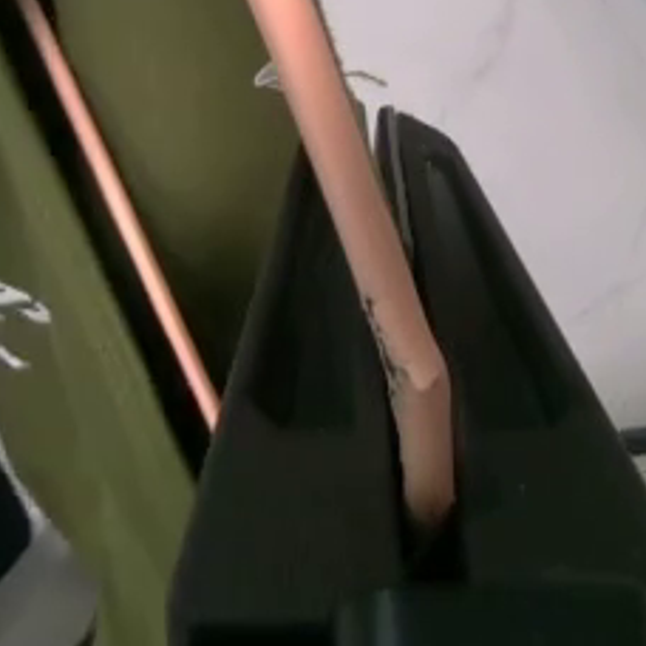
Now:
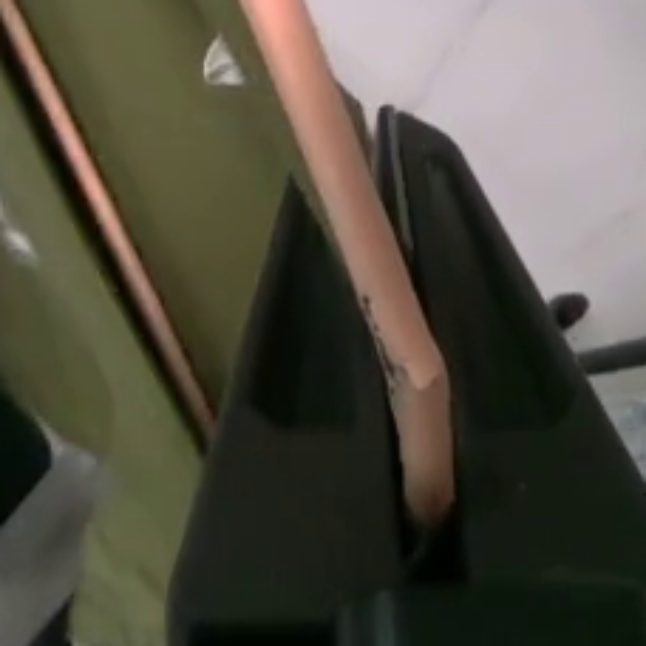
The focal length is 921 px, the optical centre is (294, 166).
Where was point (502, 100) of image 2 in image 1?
[498, 169]
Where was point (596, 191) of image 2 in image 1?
[589, 263]
